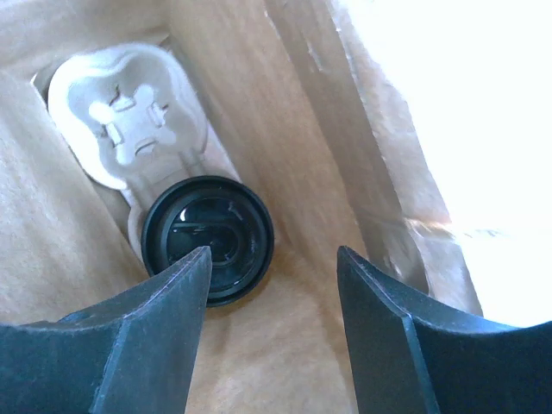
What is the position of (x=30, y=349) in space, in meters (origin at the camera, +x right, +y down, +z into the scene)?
(-0.033, 0.019, 0.045)

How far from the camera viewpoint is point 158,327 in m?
0.08

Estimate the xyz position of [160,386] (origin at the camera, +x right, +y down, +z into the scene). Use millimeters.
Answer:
(-30, 45, 86)

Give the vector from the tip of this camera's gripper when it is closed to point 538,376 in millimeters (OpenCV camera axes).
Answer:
(32, 0, -110)

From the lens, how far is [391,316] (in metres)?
0.08

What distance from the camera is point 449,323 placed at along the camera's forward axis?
0.223 ft

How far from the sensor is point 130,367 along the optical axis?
0.223 ft

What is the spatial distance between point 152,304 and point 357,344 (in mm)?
67

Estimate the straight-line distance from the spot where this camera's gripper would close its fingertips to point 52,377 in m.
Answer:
0.10

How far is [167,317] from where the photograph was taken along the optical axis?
0.09 m

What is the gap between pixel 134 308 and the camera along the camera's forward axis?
8.0 centimetres

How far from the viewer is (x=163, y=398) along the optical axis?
0.09m

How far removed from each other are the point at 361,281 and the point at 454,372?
51mm

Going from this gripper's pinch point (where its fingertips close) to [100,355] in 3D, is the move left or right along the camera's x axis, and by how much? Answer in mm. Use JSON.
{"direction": "left", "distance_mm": 28}

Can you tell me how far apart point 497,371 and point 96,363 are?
61 mm

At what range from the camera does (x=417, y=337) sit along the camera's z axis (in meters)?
0.06

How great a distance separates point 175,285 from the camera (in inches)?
3.89

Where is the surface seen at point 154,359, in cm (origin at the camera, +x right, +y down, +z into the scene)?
(-2.9, 3.6, 8.1)

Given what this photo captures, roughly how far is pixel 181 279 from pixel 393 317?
62mm
